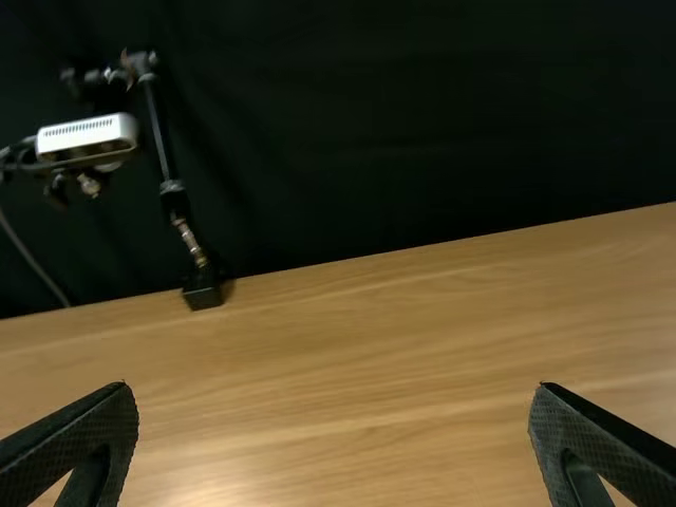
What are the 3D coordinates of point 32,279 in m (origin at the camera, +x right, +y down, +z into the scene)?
(-0.475, 0.038, 0.645)

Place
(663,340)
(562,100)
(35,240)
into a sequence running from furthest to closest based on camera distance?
(35,240)
(562,100)
(663,340)

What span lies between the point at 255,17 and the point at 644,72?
48.7cm

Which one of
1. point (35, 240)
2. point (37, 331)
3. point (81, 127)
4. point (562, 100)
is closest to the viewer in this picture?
point (81, 127)

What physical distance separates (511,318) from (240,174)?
42.0 cm

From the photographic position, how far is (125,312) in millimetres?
573

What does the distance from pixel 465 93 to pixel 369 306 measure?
304mm

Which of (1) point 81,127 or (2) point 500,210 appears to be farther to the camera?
(2) point 500,210

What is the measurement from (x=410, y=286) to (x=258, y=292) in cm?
20.1

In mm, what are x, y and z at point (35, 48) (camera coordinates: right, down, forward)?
(-370, -260, 508)

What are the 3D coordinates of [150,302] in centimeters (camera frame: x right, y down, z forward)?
(-25.5, 6.7, 57.6)

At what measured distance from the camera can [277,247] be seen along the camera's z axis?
2.289 ft

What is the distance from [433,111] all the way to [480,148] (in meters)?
0.089

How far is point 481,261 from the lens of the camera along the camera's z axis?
0.521m

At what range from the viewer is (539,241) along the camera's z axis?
1.731 ft

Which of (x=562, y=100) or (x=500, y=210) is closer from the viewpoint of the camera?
(x=562, y=100)

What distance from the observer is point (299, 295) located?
536 millimetres

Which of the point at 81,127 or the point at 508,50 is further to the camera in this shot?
the point at 508,50

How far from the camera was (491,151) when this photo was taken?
58.0 centimetres

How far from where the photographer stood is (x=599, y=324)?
42.4 centimetres

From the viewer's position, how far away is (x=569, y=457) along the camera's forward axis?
80mm

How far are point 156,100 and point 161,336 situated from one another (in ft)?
0.999

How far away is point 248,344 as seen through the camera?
1.610 ft
